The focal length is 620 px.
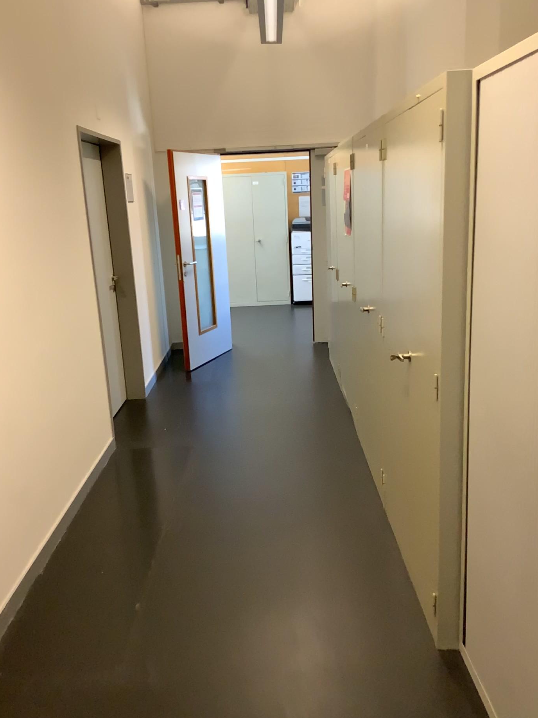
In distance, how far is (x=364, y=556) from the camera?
2798 millimetres

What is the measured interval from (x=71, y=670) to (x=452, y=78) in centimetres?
230

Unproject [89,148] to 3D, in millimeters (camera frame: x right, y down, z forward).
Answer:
(-1211, -1418, 4163)

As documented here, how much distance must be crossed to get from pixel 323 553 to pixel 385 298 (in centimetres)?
119

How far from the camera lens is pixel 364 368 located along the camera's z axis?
3.57m

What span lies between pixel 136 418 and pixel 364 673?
114 inches

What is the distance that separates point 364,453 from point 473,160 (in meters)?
2.28

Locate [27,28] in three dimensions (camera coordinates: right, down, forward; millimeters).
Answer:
(-1111, -1522, 2833)

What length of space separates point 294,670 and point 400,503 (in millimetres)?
796

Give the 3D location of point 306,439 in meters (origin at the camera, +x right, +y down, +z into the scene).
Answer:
(0.25, 0.54, 4.19)

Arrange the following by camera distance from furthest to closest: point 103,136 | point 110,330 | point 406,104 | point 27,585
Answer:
point 110,330 → point 103,136 → point 27,585 → point 406,104

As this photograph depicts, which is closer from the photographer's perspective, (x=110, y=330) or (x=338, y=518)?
(x=338, y=518)

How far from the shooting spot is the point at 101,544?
301 centimetres

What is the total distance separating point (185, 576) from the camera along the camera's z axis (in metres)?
2.72

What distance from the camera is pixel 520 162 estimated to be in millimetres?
1429

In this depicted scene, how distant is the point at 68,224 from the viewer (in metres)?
3.31

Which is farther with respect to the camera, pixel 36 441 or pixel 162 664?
pixel 36 441

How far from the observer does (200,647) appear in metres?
2.28

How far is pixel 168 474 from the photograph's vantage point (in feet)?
12.2

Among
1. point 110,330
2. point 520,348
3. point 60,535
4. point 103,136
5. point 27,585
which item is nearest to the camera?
point 520,348

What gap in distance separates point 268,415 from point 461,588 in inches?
104

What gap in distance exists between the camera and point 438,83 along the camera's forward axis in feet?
6.11

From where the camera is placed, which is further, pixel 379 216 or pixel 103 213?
pixel 103 213
